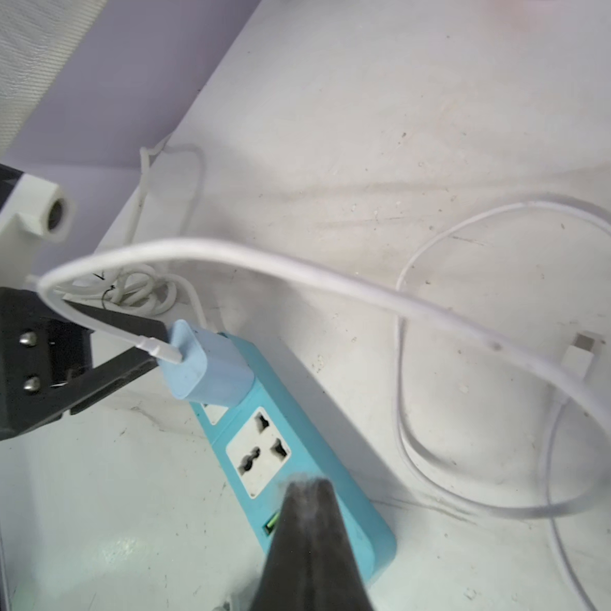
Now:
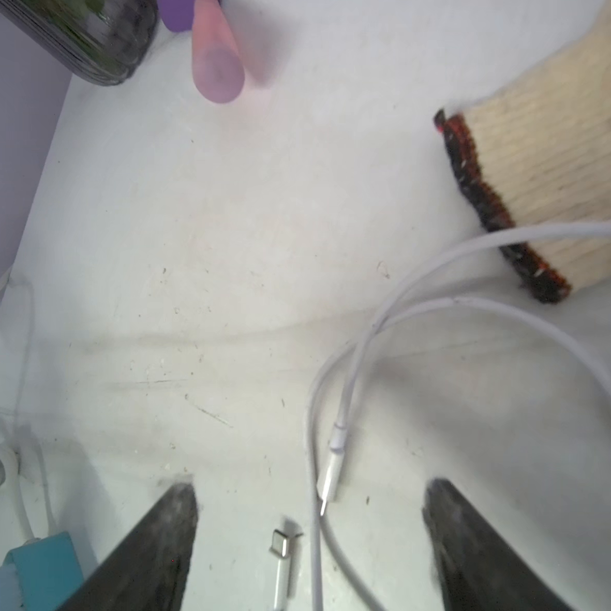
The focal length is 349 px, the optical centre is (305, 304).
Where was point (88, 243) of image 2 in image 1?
[292, 116]
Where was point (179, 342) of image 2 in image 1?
[424, 187]
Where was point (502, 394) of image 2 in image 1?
out of view
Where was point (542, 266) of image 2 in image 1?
out of view
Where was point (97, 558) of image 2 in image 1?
[299, 357]
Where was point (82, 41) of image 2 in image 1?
out of view
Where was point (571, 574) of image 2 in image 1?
out of view
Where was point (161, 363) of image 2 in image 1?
[396, 204]
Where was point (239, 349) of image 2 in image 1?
[506, 190]
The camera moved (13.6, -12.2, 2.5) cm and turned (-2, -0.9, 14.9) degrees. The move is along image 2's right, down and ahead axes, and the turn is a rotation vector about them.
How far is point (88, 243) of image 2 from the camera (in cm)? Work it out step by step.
Match in image 1: (292, 116)
Lens distortion: small, but non-square pixels can throw off triangulation
Depth by eye ≈ 30.1 cm
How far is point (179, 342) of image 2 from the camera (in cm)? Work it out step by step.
Match in image 1: (424, 187)
Lens distortion: small, but non-square pixels can throw off triangulation
Depth by eye ≈ 20.7 cm
